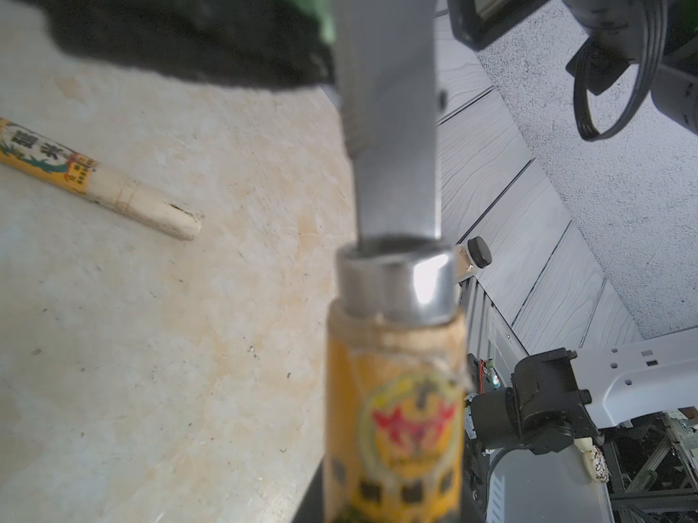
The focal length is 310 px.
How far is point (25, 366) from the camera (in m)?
0.15
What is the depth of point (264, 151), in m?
0.35
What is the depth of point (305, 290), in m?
0.31
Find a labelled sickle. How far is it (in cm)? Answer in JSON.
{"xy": [15, 149], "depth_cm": 17.2}
